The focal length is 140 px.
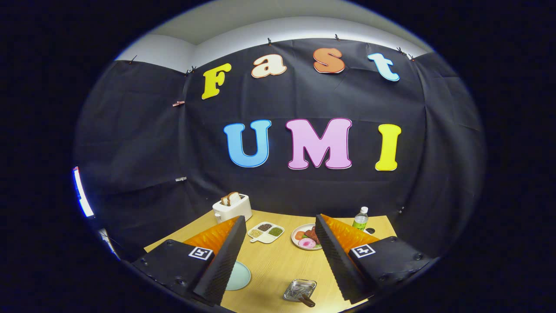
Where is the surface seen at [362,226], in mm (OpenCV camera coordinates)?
(313, 287, 435)

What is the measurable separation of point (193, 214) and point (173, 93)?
1215 millimetres

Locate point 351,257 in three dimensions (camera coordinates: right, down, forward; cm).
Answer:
(4.5, 7.1, 6.4)

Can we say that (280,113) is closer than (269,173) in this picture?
Yes

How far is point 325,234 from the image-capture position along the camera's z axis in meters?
0.107

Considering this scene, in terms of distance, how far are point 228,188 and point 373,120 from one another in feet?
3.365

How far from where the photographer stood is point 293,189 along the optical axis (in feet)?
2.617

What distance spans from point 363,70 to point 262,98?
0.640m

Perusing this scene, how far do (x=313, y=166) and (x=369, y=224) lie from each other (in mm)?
494

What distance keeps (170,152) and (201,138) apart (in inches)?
12.46

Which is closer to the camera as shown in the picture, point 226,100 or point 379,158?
point 379,158

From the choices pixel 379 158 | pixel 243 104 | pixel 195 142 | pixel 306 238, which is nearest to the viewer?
pixel 306 238

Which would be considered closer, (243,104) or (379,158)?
(379,158)

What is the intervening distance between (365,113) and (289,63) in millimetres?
547

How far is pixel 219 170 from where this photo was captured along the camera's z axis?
91.9 centimetres

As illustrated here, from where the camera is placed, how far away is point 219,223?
649mm

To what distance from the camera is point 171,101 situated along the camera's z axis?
0.802m

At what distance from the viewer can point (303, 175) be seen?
76.4cm

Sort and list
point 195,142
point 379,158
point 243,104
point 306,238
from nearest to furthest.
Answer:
1. point 306,238
2. point 379,158
3. point 243,104
4. point 195,142

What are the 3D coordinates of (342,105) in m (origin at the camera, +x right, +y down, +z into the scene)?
(0.318, -0.337, 0.633)

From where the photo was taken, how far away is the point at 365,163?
66.4 cm

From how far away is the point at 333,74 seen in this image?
0.602 meters

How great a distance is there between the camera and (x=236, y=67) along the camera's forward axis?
733 mm
